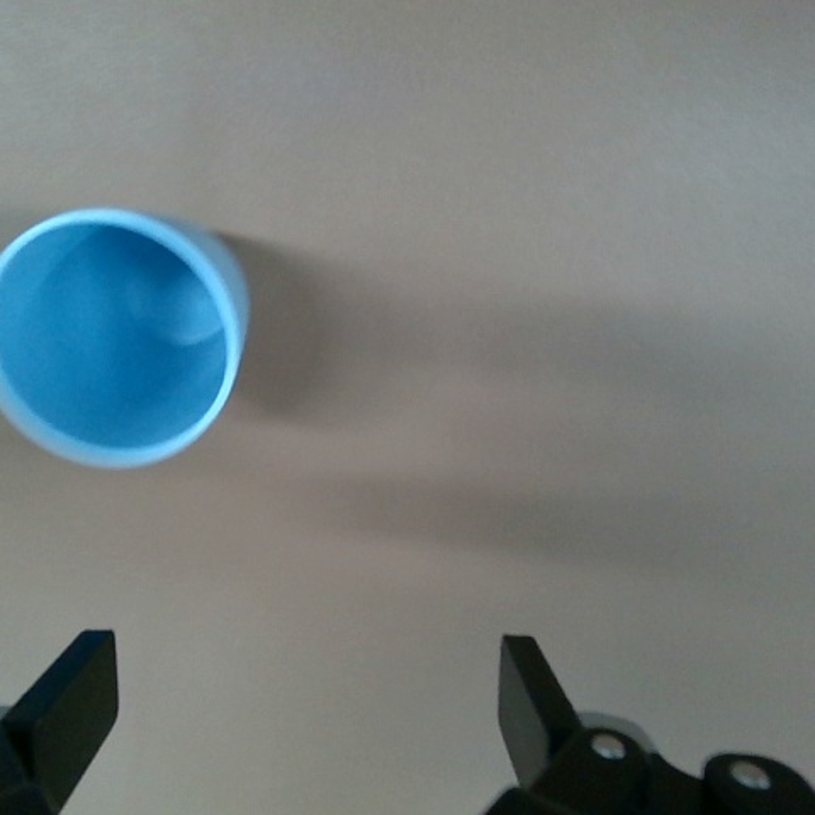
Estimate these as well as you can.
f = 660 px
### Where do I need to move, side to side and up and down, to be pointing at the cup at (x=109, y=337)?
left: 3.6 inches, up: 3.0 inches

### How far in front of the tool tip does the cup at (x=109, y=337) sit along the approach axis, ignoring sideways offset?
approximately 4.8 inches

